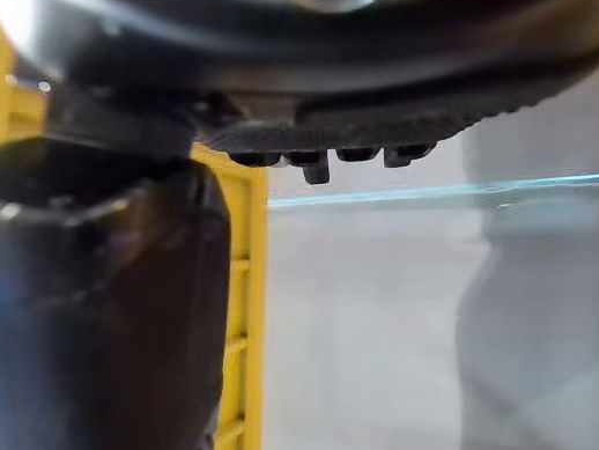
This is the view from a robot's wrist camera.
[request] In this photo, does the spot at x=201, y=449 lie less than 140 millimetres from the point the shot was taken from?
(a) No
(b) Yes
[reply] (b) Yes
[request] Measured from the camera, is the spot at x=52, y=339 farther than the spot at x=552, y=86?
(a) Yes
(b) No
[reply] (b) No
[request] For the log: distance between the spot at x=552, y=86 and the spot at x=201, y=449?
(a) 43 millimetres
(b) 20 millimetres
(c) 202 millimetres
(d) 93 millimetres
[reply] (d) 93 millimetres
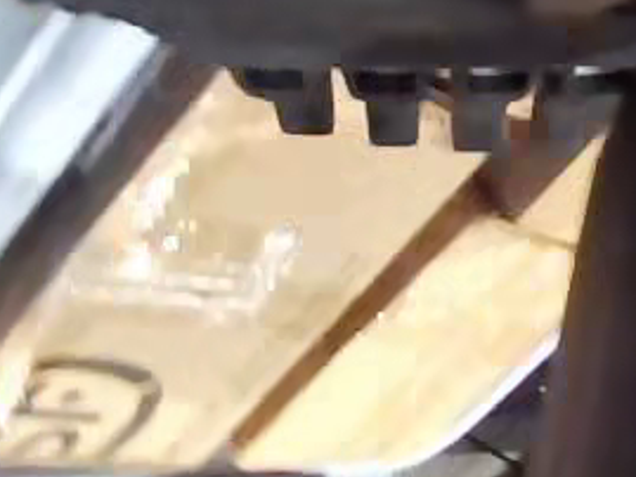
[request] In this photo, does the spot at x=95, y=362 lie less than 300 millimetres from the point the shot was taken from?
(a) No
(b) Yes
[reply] (a) No
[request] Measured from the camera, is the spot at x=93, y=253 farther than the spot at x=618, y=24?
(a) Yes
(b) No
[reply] (a) Yes
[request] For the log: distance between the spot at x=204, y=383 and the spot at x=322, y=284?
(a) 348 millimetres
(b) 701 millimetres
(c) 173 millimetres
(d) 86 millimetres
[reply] (d) 86 millimetres
